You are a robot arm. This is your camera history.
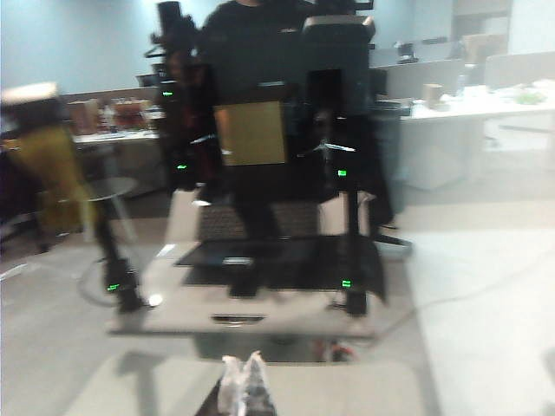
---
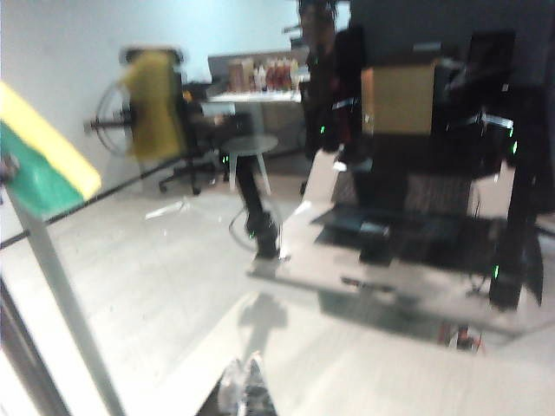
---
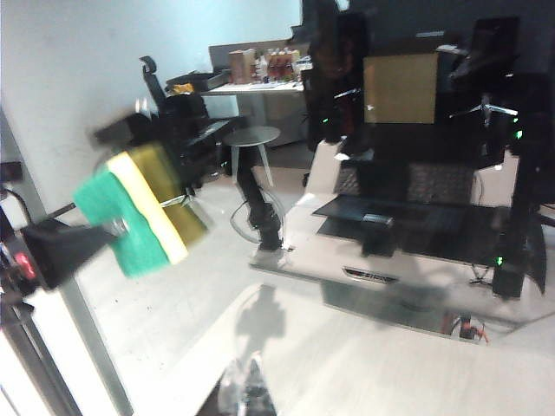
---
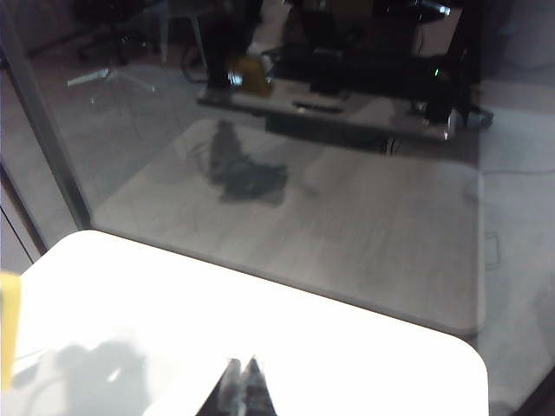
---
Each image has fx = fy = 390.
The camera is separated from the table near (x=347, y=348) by 55 cm.
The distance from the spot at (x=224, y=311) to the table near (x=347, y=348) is 19 cm.
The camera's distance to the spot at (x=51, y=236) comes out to 77 cm.
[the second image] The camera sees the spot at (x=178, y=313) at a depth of 214 cm.
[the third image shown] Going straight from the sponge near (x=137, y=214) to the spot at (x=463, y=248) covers 90 cm.
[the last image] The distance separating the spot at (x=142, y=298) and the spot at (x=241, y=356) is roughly 19 cm.
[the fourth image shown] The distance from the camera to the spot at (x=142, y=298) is 61 cm.
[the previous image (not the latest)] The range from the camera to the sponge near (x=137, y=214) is 37 cm.
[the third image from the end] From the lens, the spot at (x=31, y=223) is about 60 cm away.
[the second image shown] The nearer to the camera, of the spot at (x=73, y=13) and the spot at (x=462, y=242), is the spot at (x=462, y=242).
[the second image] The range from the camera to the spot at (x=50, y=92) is 320 cm.
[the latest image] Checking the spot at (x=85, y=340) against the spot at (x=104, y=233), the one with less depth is the spot at (x=85, y=340).
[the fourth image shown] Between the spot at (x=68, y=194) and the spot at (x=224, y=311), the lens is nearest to the spot at (x=224, y=311).
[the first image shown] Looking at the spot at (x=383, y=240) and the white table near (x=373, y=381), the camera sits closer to the white table near (x=373, y=381).
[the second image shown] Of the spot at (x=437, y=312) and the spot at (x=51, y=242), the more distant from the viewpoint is the spot at (x=437, y=312).
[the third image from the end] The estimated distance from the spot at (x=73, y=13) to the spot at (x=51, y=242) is 331 cm.
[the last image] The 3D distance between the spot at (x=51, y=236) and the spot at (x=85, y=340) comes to 31 cm.
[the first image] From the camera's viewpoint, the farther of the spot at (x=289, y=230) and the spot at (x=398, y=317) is the spot at (x=398, y=317).
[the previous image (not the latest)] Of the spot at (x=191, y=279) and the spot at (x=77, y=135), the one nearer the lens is the spot at (x=191, y=279).
